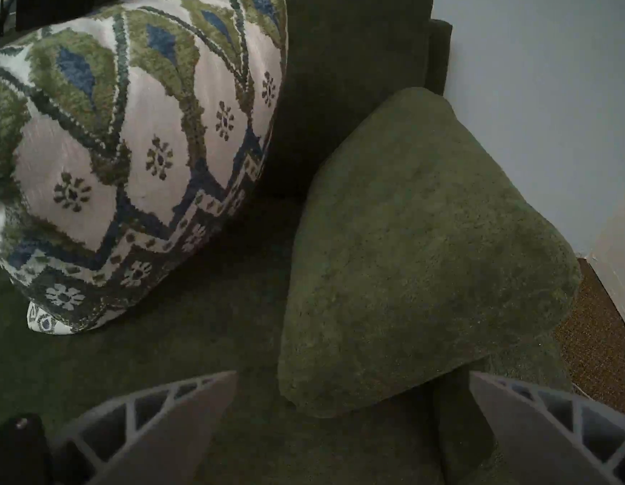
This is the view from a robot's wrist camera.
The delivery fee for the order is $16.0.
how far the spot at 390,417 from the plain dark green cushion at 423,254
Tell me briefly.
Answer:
They're about 8.4 inches apart.
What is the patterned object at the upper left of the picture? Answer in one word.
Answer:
Cushion
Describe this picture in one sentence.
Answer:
A gripper's two fingers reach toward a green sofa that has a plain green cushion and a patterned white, green and blue cushion on it.
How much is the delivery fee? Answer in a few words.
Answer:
It is $16.0.
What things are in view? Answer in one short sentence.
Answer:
There is a green sofa, a patterned cushion, a plain green cushion, a pale wall, a bit of brown floor and two gripper fingers.
